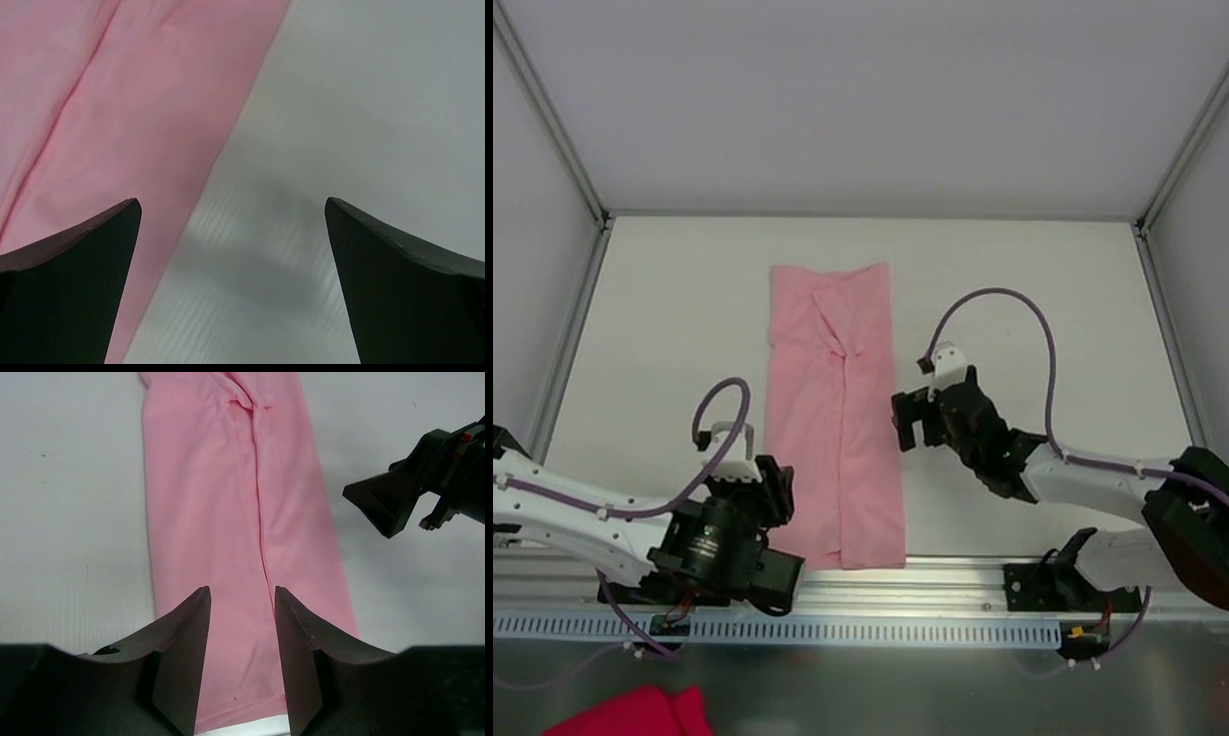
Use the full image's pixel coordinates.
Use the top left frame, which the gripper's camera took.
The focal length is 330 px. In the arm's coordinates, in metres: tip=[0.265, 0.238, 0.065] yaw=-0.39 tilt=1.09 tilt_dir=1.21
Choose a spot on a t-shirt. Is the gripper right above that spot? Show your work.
T-shirt: pixel (92, 73)
Spot straight below the gripper: (238, 215)
Gap right in the picture ≈ -0.100 m
Gap up in the picture ≈ 0.097 m
Picture right, in the arm's axes = (cos(yaw), sin(yaw)) = (cos(-0.39), sin(-0.39)) = (0.925, -0.380)
Picture up, in the arm's axes = (-sin(yaw), cos(yaw)) = (0.380, 0.925)
Move = gap right × picture right + gap up × picture up = -0.100 × (0.925, -0.380) + 0.097 × (0.380, 0.925) = (-0.056, 0.128) m
New position = tip + move = (0.265, 0.238) + (-0.056, 0.128) = (0.209, 0.366) m
Length of the move = √((-0.056)² + 0.128²) = 0.140 m
Lined up (within 0.02 m)? 0.140 ≥ 0.02, so no
